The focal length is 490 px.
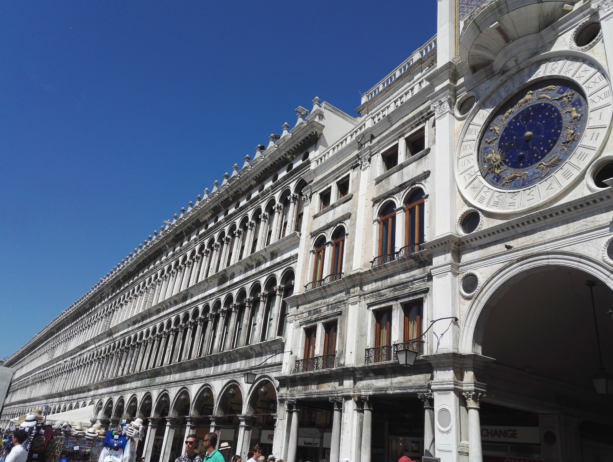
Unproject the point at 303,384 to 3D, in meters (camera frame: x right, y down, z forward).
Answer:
(-0.09, 5.36, 17.05)

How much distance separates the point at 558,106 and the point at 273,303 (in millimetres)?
14635

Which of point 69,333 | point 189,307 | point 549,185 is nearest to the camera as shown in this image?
point 549,185

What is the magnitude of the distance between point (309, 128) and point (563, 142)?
13.9m

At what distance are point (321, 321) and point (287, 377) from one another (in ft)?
7.93

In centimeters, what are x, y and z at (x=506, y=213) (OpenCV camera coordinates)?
(511, -45, 1253)

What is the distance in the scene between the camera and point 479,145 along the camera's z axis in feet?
47.0

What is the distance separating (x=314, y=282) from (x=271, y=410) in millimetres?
8079

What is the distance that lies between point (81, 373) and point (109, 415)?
1458 centimetres

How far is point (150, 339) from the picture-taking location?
3388 centimetres

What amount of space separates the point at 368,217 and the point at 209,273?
15.5 metres

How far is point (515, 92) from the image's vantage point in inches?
542

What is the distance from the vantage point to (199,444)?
25.9m

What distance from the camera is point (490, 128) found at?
46.6 ft

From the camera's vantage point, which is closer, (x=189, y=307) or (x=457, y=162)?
(x=457, y=162)

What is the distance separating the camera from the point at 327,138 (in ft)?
80.1

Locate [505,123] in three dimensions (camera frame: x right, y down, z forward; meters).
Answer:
(5.59, -3.03, 13.77)

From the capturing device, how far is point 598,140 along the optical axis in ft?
36.7

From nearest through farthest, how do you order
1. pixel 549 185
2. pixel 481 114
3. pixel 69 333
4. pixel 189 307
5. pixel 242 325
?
pixel 549 185 < pixel 481 114 < pixel 242 325 < pixel 189 307 < pixel 69 333

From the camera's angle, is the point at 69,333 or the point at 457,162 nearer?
the point at 457,162

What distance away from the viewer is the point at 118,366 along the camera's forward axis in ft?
125

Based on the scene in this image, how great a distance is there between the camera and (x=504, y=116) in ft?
45.6

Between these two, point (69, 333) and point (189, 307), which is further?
point (69, 333)
